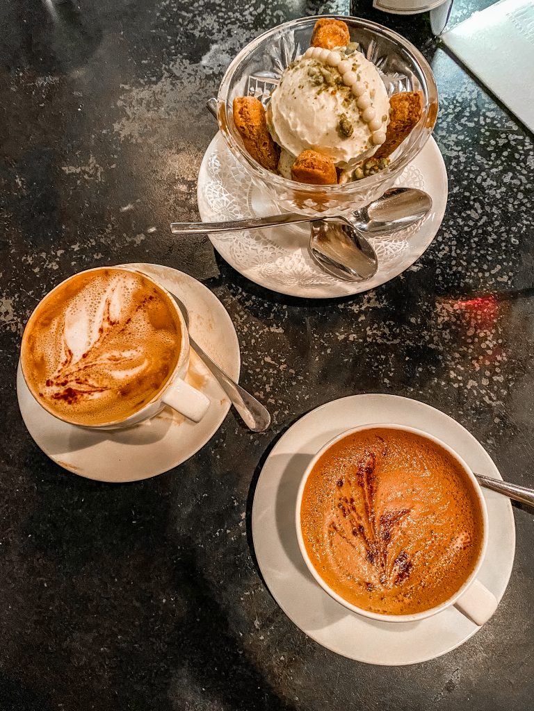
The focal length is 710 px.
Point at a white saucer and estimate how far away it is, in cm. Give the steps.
Pixel: (299, 575)
Opposite edges: (322, 405), (410, 663)
Size in the image = √((410 − 322)² + (663 − 405)²) = 273 px
Real size ≈ 14.2 cm
Depth = focal length × real size ÷ size in the image = 710 × 14.2 ÷ 273 = 36.9 cm
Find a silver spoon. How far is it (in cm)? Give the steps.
Pixel: (339, 230)
Opposite edges: (173, 232), (427, 213)
Size in the image = √((427 − 173)² + (232 − 213)²) = 255 px
Real size ≈ 14.1 cm
Depth = focal length × real size ÷ size in the image = 710 × 14.1 ÷ 255 = 39.3 cm
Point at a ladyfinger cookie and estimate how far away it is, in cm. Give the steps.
Pixel: (256, 131)
Opposite edges: (240, 96), (273, 171)
Size in the image = √((273 − 240)² + (171 − 96)²) = 82 px
Real size ≈ 4.3 cm
Depth = focal length × real size ÷ size in the image = 710 × 4.3 ÷ 82 = 37.2 cm
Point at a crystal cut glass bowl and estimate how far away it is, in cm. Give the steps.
Pixel: (266, 77)
Opposite edges: (219, 123), (437, 94)
Size in the image = √((437 − 219)² + (123 − 94)²) = 220 px
Real size ≈ 12.3 cm
Depth = focal length × real size ÷ size in the image = 710 × 12.3 ÷ 220 = 39.7 cm
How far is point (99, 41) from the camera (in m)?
0.475
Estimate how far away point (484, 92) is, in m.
0.449
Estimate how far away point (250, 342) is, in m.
0.416
